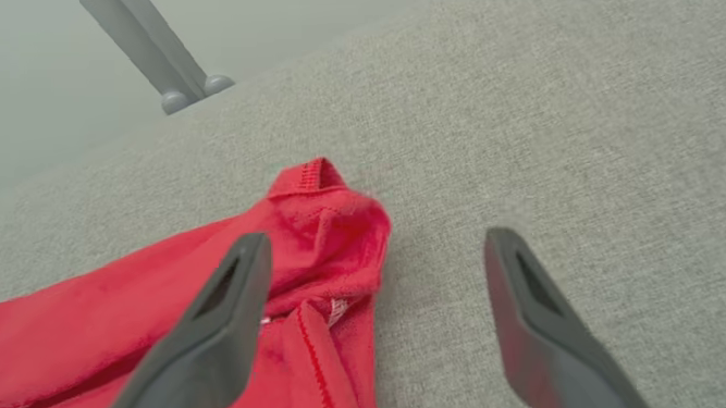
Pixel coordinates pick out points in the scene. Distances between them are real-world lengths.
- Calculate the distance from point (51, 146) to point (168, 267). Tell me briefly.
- Going straight from point (51, 146) to point (168, 267) covers 65.7 cm.
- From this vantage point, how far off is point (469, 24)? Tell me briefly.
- Measured from the camera, point (469, 24) is 32.5 cm away.
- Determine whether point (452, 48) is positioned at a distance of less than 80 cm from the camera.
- Yes.
